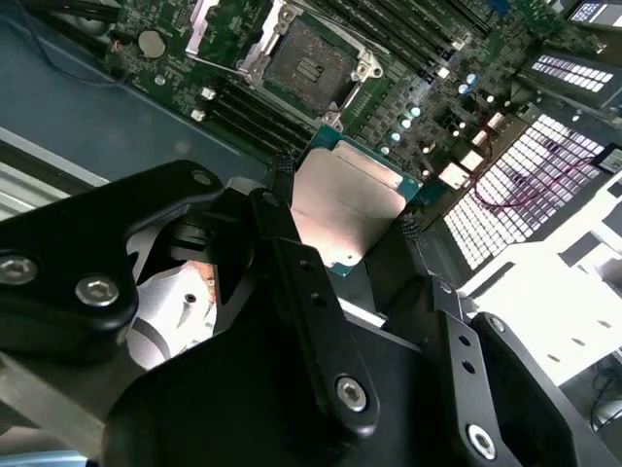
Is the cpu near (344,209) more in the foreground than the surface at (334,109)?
Yes
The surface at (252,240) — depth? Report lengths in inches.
3.9
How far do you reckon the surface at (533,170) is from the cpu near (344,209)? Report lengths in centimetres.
19.5
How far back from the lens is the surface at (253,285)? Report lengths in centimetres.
9.1
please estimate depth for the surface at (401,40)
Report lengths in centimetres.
29.3
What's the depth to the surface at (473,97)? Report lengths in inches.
12.6
